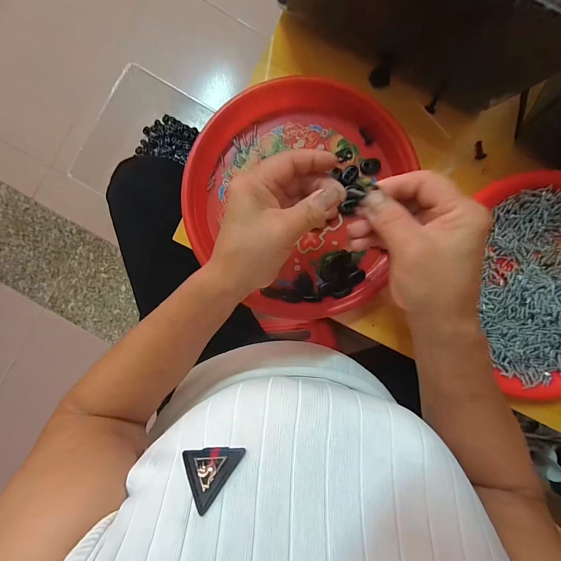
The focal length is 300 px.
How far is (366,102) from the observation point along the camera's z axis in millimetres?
304

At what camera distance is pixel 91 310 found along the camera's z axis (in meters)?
0.839

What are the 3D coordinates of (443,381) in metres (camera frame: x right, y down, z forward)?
(0.130, 0.080, 0.236)

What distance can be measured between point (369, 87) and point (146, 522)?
411 mm

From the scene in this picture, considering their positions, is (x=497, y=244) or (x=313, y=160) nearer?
(x=313, y=160)

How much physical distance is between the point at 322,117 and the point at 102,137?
0.653 metres

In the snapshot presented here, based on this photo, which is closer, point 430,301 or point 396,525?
point 396,525

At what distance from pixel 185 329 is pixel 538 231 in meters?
0.372

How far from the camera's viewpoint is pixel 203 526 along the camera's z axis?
147mm

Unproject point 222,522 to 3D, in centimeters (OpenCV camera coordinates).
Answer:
(-2.9, 12.1, 14.8)

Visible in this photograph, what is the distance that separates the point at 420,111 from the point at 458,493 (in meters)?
0.346

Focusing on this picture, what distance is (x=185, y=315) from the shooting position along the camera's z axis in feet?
0.766

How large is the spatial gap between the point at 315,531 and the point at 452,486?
3.79 inches

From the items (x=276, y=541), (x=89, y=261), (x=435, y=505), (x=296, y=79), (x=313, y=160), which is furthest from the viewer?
(x=89, y=261)

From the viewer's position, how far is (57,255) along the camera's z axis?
0.847 metres

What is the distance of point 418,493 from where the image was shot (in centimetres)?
17.6

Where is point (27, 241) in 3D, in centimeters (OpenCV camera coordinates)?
(-72.6, -11.3, 85.1)

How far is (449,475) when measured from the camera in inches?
7.49

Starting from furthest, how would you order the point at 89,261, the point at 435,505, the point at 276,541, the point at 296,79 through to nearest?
the point at 89,261, the point at 296,79, the point at 435,505, the point at 276,541

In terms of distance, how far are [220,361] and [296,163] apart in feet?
0.772

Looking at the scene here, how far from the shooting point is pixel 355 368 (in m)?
0.365

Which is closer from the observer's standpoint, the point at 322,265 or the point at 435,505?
the point at 435,505

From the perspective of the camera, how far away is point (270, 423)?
0.630 ft
